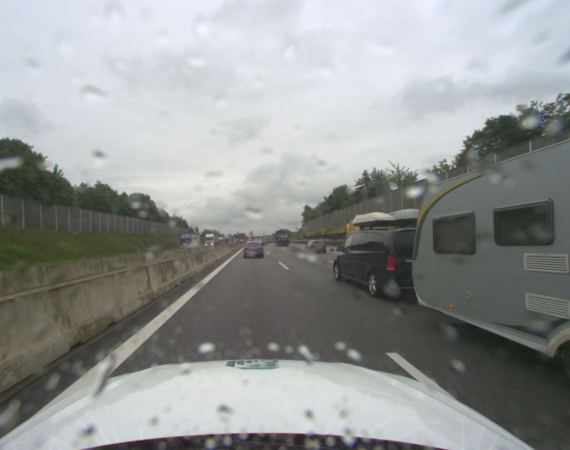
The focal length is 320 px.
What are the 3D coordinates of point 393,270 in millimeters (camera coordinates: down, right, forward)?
(983, 2265, 7164)

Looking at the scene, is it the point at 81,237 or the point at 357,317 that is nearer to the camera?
the point at 357,317

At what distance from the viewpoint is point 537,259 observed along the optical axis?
3735 mm

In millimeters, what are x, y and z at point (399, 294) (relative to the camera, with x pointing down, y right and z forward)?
(1485, 2398, 7155)

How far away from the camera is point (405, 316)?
649 cm

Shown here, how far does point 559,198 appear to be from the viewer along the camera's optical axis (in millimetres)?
3492

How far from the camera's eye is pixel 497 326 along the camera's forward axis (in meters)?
4.24

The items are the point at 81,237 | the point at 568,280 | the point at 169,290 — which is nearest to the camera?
the point at 568,280

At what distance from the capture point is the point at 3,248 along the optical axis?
3252cm

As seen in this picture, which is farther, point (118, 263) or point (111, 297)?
point (118, 263)

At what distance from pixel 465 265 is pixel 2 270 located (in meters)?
10.6

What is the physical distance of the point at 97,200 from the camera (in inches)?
2728

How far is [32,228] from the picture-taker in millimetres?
44813

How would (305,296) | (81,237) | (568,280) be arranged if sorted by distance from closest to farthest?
(568,280) < (305,296) < (81,237)

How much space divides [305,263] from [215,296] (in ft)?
39.9

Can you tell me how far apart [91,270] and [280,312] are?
978cm

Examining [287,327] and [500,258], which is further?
[287,327]

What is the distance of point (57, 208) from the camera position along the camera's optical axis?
52.1m

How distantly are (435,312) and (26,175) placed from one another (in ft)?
184

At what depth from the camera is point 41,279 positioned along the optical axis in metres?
9.31

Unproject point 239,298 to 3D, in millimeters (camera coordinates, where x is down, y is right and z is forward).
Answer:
(1880, -1203, 8090)

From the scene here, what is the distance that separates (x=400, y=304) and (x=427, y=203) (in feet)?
7.20

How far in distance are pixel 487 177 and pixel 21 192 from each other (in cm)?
5728
